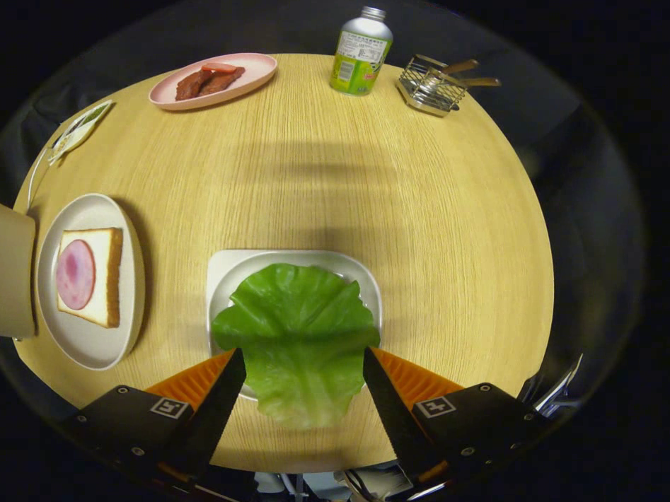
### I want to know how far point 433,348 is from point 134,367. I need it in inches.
Roughly 11.8 in

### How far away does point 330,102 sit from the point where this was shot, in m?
Roughly 0.253 m

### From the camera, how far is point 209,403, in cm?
Roughly 6.9 cm

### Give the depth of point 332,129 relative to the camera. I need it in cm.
Roughly 23.6 cm

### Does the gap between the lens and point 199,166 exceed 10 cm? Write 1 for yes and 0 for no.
1

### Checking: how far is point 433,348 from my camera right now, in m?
Roughly 0.191 m

